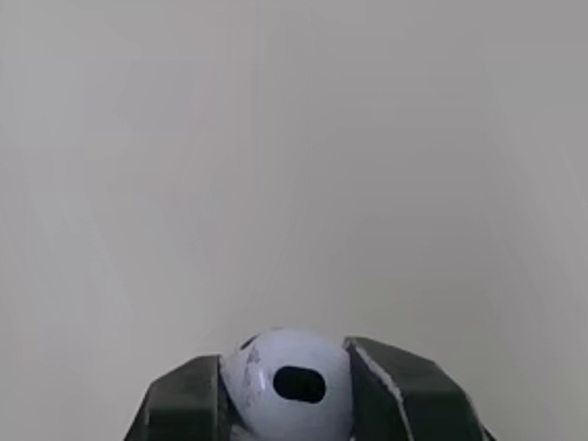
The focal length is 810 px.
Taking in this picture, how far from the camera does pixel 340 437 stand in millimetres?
92

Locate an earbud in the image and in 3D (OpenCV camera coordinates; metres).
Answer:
[292, 398], at (0.000, 0.020, 0.090)

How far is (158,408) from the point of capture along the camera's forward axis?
77mm

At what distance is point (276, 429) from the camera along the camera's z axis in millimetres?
90

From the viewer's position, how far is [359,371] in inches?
3.57

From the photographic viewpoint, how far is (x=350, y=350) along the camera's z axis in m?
0.095

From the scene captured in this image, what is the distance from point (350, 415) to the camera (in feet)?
0.302
